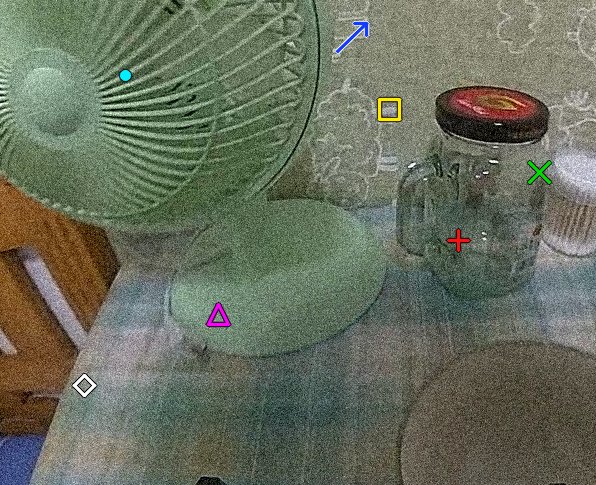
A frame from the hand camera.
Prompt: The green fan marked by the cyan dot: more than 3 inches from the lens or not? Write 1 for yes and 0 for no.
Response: 1

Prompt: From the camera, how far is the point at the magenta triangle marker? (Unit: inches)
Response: 13.4

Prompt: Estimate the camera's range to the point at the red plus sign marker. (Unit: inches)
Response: 12.0

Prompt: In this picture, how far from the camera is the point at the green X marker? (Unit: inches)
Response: 10.9

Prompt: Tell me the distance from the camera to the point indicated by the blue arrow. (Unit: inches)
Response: 14.1

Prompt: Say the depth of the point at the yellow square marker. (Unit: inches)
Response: 15.7

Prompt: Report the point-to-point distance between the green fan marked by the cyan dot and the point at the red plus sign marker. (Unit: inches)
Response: 8.9

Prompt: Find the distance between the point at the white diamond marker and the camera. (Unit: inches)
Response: 13.0

